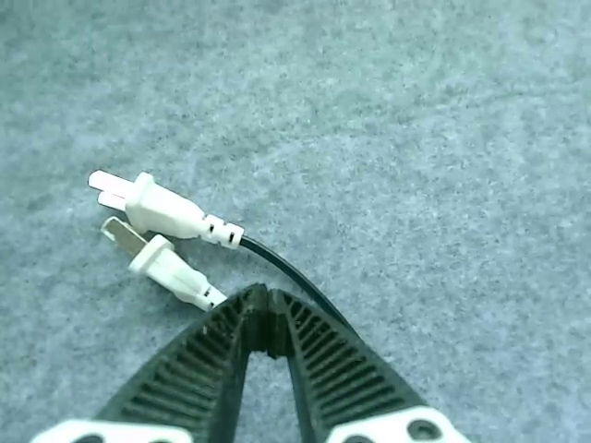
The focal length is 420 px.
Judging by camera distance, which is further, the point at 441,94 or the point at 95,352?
the point at 441,94

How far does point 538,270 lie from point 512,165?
4.2 centimetres

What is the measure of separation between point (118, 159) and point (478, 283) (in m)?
0.139

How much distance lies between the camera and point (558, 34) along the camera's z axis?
18.4cm

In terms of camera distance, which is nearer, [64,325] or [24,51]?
[64,325]

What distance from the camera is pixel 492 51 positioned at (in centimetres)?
18.0

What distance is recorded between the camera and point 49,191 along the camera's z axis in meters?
0.152

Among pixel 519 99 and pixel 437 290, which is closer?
pixel 437 290

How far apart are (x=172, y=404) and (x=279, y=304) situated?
0.041 m

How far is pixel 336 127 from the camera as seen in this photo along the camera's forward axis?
165 millimetres

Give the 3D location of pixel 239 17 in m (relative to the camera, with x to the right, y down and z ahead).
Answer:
(-0.029, -0.088, 0.180)

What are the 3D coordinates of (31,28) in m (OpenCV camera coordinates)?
(-0.115, -0.082, 0.174)

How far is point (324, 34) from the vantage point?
17.9 centimetres

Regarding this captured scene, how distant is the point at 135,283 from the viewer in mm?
144

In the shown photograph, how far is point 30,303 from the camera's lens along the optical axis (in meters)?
0.140

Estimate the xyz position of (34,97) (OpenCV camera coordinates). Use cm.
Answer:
(-10.7, -4.9, 16.4)

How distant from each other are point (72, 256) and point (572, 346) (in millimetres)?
175

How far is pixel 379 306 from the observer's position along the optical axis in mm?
144

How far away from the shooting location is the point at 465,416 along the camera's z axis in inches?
5.31

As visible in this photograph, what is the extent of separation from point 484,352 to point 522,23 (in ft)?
0.470

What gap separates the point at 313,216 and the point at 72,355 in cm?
9.2
